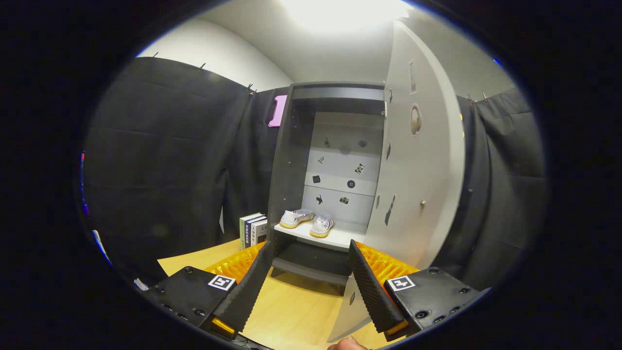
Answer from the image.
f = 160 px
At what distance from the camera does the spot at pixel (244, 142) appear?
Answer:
43.4 in
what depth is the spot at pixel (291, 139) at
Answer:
23.5 in
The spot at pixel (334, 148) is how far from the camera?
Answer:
29.9 in
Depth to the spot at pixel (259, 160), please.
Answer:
43.2 in
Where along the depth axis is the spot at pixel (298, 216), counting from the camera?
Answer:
23.4 in
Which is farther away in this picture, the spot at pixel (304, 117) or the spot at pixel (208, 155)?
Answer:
the spot at pixel (208, 155)
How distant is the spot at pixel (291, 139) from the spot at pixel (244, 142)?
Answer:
27.3 in
